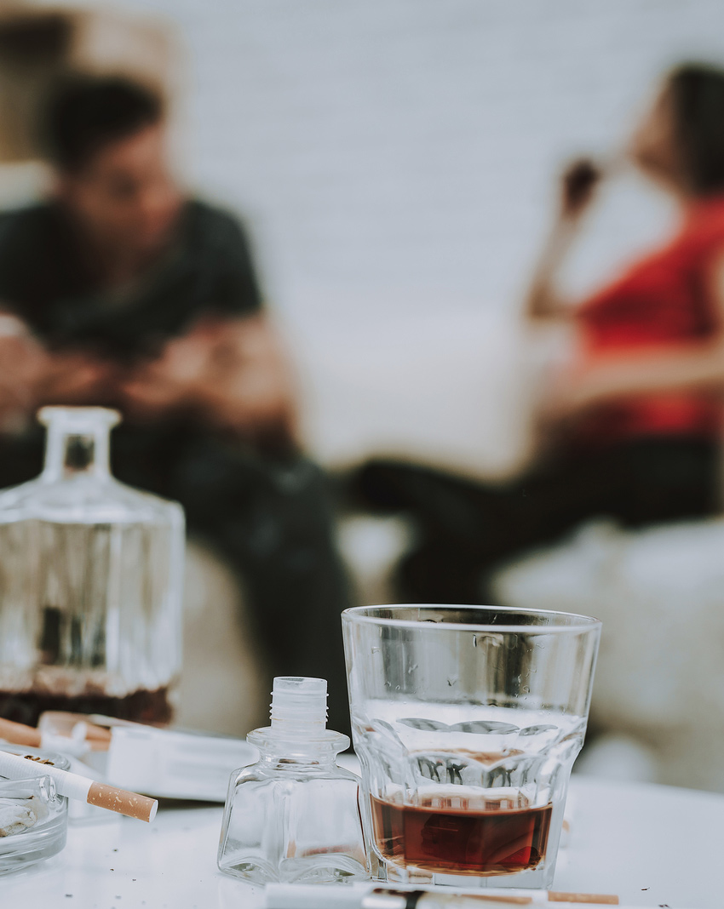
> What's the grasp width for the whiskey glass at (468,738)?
~8.8 cm
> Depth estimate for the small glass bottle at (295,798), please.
~44.4 cm
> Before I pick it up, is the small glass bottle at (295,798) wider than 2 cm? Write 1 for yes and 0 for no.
1
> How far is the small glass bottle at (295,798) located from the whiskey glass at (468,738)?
~6.2 cm
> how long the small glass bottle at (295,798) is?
~6.7 cm
